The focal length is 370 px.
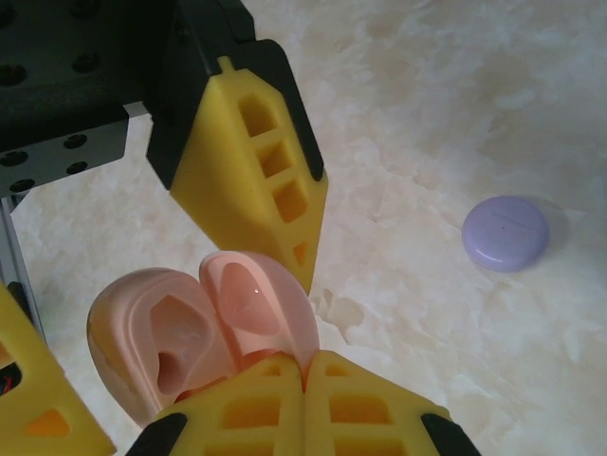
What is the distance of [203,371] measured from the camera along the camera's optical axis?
8.6cm

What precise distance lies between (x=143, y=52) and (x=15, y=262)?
22.41 inches

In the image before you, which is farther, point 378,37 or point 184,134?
point 378,37

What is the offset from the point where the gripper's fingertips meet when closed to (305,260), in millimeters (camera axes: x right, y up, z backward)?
(0, 28, -7)

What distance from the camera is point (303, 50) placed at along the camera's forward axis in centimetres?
40.1

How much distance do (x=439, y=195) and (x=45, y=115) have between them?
9.68 inches

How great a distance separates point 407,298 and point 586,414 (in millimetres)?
114

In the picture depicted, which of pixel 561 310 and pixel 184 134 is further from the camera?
pixel 561 310

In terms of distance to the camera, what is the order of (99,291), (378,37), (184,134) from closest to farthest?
(184,134) < (378,37) < (99,291)

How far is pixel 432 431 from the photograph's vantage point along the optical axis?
0.058 meters

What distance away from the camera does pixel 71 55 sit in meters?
0.092

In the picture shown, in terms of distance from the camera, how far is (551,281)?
0.226 meters

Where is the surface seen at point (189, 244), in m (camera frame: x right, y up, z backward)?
(-0.116, -0.013, -0.379)

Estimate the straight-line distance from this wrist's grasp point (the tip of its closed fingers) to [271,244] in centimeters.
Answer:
3.4

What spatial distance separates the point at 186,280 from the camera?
0.269 feet

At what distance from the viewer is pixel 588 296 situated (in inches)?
8.46

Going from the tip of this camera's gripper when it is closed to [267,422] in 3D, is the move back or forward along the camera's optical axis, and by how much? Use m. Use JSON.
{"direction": "back", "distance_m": 0.023}

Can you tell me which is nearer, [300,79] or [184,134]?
[184,134]

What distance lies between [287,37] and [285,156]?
379mm

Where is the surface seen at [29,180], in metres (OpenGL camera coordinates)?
(-0.083, 0.016, -0.111)

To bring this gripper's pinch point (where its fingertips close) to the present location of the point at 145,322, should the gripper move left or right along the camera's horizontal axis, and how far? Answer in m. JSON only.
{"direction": "left", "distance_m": 0.032}

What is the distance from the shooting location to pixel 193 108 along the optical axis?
9.8cm

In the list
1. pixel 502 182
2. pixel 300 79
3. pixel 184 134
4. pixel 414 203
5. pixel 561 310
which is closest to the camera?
pixel 184 134

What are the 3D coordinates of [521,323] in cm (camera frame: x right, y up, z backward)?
(13.3, -5.6, -22.5)

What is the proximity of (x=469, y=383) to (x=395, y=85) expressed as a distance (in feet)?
0.805

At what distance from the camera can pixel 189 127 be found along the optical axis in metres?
0.103

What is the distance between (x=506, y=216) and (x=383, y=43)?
8.44 inches
